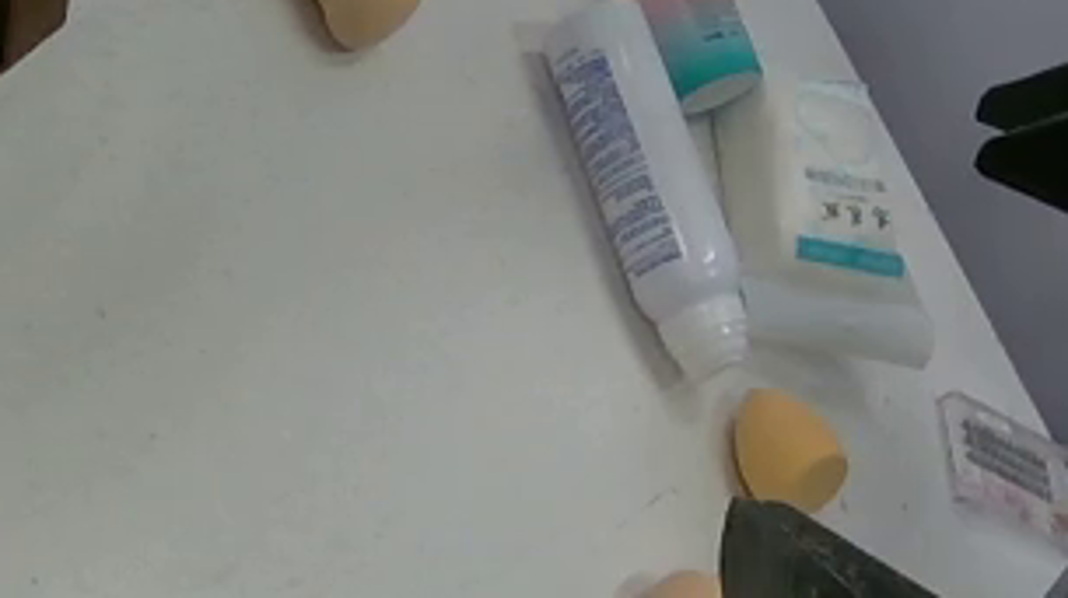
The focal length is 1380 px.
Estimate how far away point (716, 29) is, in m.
0.61
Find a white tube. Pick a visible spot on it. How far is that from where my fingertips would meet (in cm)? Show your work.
Where the fingertips would meet: at (340, 529), depth: about 14.9 cm
White tube: at (632, 134), depth: about 54.8 cm
Forward = object depth - fingertip depth = 54.8 - 14.9 = 39.9 cm
Right of the fingertips: about 10.1 cm
Down from the fingertips: about -11.2 cm
Straight-line distance = sqrt(forward^2 + right^2 + down^2) = sqrt(39.9^2 + 10.1^2 + (-11.2)^2) = 42.7 cm
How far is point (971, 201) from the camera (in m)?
0.82
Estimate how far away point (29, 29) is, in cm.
27.3
